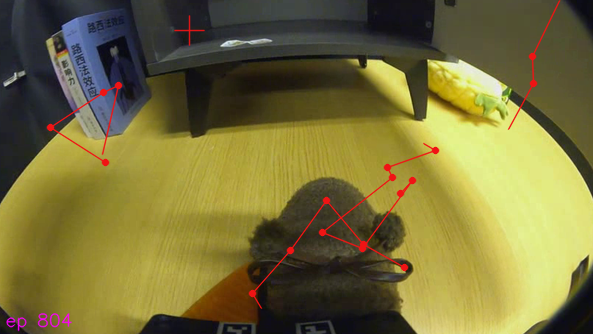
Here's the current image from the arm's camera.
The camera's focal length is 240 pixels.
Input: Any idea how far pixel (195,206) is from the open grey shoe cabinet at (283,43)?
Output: 8.2 inches
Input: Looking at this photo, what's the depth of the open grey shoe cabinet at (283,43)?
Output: 8.5 inches
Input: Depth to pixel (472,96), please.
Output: 12.2 inches
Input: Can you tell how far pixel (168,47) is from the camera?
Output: 9.1 inches
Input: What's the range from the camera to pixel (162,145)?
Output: 11.5 inches
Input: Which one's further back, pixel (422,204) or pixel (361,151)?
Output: Pixel (361,151)
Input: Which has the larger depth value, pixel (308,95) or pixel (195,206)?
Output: Pixel (308,95)
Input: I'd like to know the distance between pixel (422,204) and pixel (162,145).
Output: 13.0 inches
